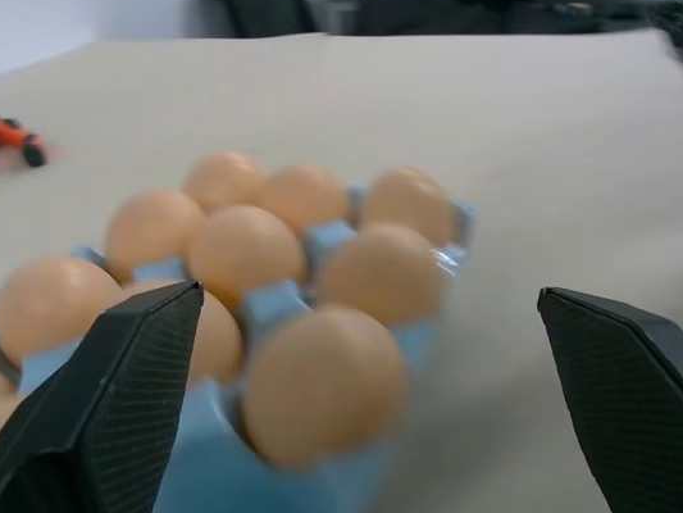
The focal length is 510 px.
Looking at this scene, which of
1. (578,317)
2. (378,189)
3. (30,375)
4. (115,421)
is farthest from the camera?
(378,189)

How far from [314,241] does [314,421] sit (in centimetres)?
8.9

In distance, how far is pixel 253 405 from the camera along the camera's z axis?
12.6cm

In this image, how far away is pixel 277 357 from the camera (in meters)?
0.129

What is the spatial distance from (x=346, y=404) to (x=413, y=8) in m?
0.929

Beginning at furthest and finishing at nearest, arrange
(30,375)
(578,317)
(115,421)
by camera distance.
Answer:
1. (30,375)
2. (578,317)
3. (115,421)

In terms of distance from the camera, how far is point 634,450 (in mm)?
72

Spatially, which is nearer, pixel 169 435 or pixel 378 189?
pixel 169 435

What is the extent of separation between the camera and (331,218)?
0.211m

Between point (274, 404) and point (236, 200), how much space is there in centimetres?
11.6

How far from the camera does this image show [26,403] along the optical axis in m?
0.062

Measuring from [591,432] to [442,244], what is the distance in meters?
0.120

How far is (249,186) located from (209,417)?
12.4 cm

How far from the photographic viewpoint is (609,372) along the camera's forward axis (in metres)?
0.079

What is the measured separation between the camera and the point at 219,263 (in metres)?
0.173

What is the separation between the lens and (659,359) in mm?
69

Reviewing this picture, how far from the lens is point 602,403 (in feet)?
0.264

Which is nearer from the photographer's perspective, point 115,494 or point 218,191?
point 115,494

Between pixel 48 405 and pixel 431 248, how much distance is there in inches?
5.40

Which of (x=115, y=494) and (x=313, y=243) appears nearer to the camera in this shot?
(x=115, y=494)

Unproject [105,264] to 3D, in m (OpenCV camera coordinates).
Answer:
(-0.091, 0.003, 0.194)

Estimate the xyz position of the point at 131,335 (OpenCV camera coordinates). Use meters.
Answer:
(-0.030, 0.011, 0.072)

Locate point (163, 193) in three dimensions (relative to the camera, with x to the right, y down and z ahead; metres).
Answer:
(-0.070, -0.025, 0.199)
